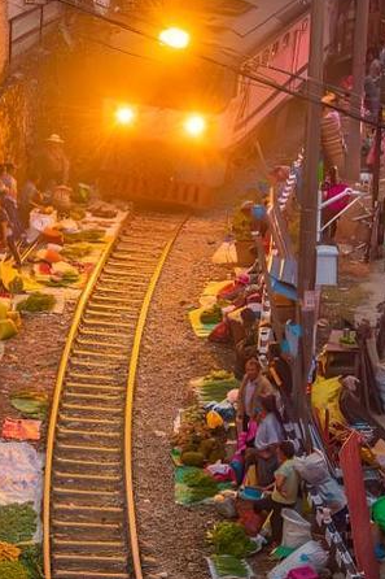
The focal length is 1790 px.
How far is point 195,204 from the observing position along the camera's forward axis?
104 feet

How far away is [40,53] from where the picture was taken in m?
34.5

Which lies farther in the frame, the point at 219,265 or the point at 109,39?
the point at 109,39

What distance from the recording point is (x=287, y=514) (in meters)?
18.3

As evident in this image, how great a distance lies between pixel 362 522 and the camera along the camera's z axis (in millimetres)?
17515

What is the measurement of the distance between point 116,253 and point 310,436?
9.98 metres

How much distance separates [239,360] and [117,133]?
931 centimetres

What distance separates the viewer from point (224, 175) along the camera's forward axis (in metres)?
32.8

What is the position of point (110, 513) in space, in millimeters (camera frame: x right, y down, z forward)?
(-891, 2435, 19533)

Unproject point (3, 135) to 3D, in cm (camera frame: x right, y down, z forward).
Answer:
(-331, -269, 3107)

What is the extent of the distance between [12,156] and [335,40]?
41.3ft

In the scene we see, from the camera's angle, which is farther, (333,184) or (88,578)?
(333,184)

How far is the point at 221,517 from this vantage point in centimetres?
1942

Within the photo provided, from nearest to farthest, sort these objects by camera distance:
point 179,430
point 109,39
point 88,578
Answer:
point 88,578 < point 179,430 < point 109,39

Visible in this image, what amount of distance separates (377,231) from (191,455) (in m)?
8.88

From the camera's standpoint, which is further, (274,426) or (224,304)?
(224,304)

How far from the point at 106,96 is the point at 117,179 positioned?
5.06 feet

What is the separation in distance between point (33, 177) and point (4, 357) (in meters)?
9.01

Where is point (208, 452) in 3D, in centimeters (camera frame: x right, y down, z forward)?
(18, 190, 2099)

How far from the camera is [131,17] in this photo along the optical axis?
35.1 meters

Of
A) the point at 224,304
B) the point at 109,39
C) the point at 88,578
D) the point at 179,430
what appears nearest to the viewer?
the point at 88,578

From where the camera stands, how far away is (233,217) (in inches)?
1225

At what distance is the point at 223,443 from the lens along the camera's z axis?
21.1 metres
